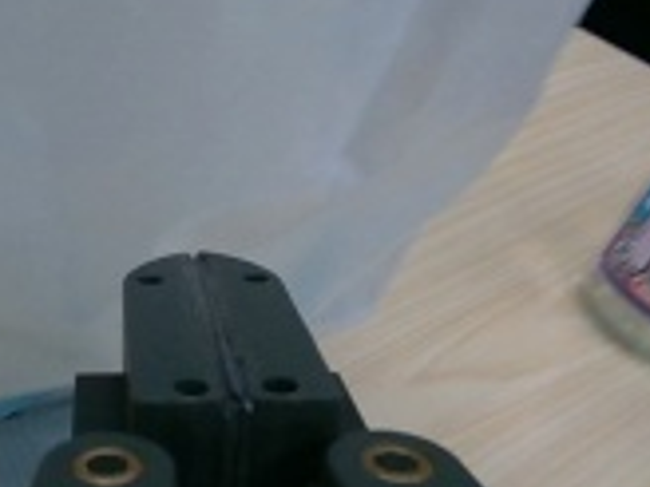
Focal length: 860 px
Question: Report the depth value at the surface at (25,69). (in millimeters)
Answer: ~133 mm

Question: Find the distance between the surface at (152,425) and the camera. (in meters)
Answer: ~0.078 m

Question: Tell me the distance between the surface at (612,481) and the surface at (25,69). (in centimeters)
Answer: ~25.9 cm

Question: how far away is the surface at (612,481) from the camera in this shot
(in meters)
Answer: ~0.319 m

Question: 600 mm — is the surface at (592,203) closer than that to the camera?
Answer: yep

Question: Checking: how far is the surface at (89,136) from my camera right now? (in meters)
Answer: ~0.147 m

